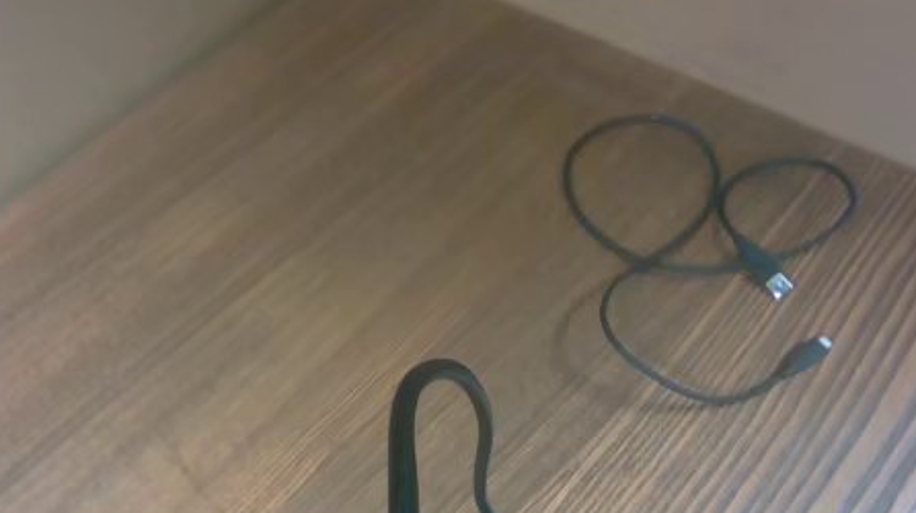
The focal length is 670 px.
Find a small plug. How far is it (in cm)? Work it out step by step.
Location: (808, 353)
Opposite edges: (780, 368), (831, 343)
Apparent span = sqrt((831 - 780)^2 + (368 - 343)^2) = 57 px
Actual span ≈ 3.6 cm
Depth = focal length * actual span / apparent span = 670 * 3.6 / 57 = 42.3 cm
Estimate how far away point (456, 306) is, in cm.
45.8
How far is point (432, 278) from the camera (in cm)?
47.3
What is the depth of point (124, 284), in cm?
51.3
